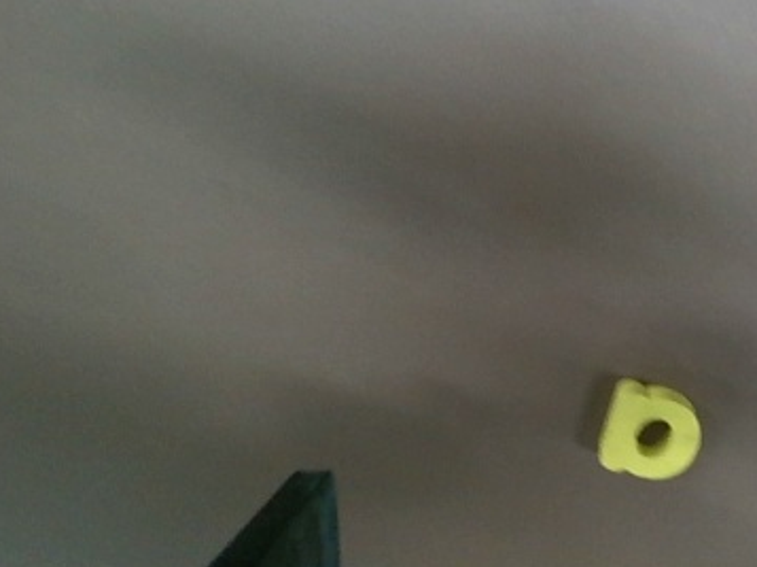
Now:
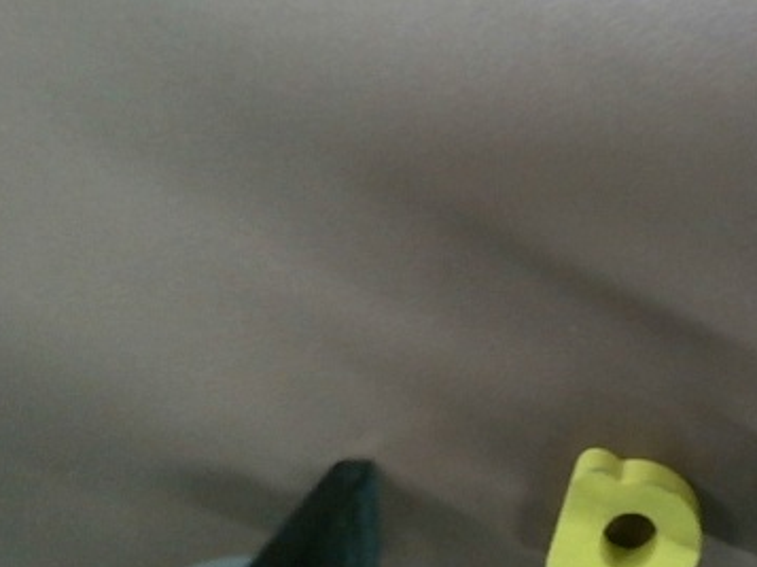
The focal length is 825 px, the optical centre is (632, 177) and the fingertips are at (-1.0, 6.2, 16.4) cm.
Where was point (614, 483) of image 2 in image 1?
[641, 400]
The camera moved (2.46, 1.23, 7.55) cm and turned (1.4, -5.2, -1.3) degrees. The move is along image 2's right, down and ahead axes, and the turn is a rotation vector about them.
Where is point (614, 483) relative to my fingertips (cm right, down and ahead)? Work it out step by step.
In image 1: (641, 400)
Lens distortion: small
With the camera's turn undone = (641, 400) rotated by (-1.4, 5.2, 1.3) degrees = (711, 424)
Parallax in x = 711 - 614 = 97 px
Pixels from centre = 711 - 632 = 79 px
Depth = (focal length * move right - pixels from centre * move ahead) / parallax = (825 * 2.46 - 79 * 7.55) / 97 = (2029.5 - 596.45) / 97 = 1433.05 / 97 = 14.8 cm
Right of the camera = (x - centre x) * depth / focal length = (614 - 632) * 14.8 / 825 = -0.3 cm
Down from the camera = (y - centre y) * depth / focal length = (483 - 177) * 14.8 / 825 = 5.5 cm
Offset = (right, down, depth) - fingertips = (-0.3, 5.5, 14.8) - (-1.0, 6.2, 16.4) = (0.7, -0.7, -1.6) cm
Would the fingertips close on that exact spot? yes
